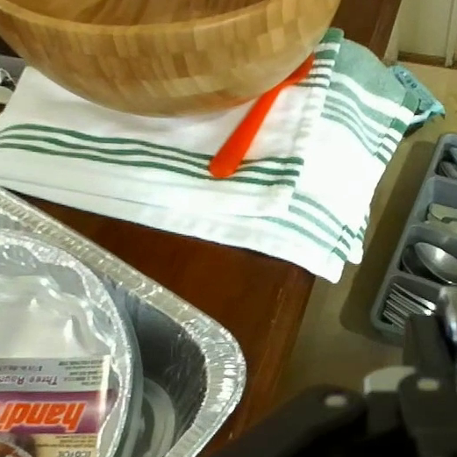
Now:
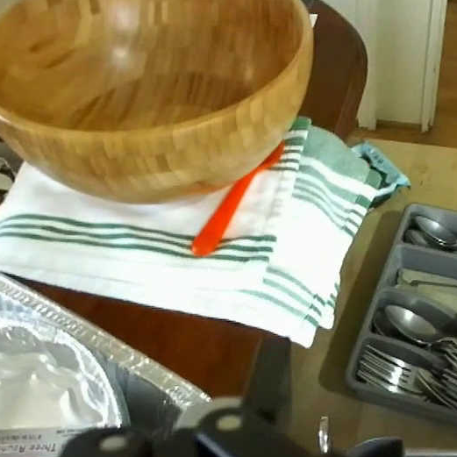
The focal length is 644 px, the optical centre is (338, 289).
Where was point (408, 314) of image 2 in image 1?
[439, 253]
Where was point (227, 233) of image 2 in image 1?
[249, 154]
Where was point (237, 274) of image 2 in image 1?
[260, 200]
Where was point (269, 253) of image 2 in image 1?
[295, 177]
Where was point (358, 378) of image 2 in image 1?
[383, 319]
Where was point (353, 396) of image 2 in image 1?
[377, 337]
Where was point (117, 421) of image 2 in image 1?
[126, 355]
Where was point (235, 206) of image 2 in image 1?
[258, 124]
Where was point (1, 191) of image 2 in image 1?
[2, 105]
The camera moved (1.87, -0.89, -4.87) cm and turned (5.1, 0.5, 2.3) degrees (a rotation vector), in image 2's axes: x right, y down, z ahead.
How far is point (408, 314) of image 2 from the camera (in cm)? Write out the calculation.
In image 1: (439, 253)
Lens distortion: small
Corrected for the turn = (439, 253) rotated by (-5.1, -0.5, -2.3) degrees = (433, 306)
Parallax in x = 433 − 408 = 25 px
Pixels from centre = 433 − 338 = 95 px
Depth = (focal length × move right − pixels from centre × move ahead) / parallax = (644 × 1.87 − 95 × (-4.87)) / 25 = (1204.28 − (-462.65)) / 25 = 1666.93 / 25 = 66.7 cm
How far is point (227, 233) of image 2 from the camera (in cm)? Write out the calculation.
In image 1: (249, 154)
Lens distortion: small
Corrected for the turn = (249, 154) rotated by (-5.1, -0.5, -2.3) degrees = (240, 216)
Parallax in y = 216 − 233 = -17 px
Pixels from centre = 216 − 289 = -73 px
Depth = (focal length × move down − pixels from centre × move ahead) / parallax = (644 × (-0.89) − (-73) × (-4.87)) / (-17) = (-573.16 − 355.51) / (-17) = -928.67 / (-17) = 54.6 cm
